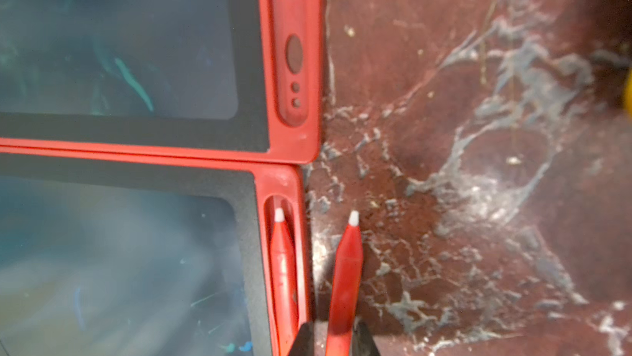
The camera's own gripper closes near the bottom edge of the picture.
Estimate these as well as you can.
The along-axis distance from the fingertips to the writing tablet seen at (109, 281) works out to 2.4 centimetres.
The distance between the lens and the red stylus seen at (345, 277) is 8.8 centimetres.
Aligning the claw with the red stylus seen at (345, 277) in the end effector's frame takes 0.4 centimetres to the right and 2.3 centimetres up.
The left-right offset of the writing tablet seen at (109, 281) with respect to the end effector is 10.2 centimetres to the left.
